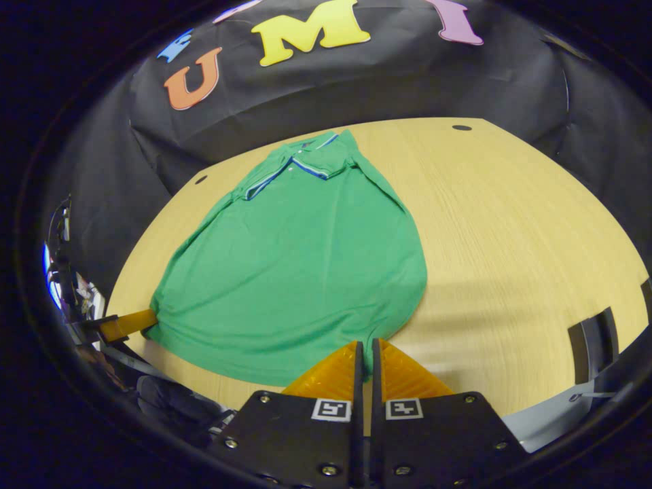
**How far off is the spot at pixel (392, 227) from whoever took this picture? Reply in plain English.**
That's 24.1 centimetres.

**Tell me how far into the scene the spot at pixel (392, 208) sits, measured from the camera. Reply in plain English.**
Depth: 26.3 centimetres.

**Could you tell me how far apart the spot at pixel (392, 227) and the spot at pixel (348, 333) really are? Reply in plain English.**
About 14.1 centimetres, straight-line.

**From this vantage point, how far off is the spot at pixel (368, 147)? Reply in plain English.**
The depth is 42.7 centimetres.

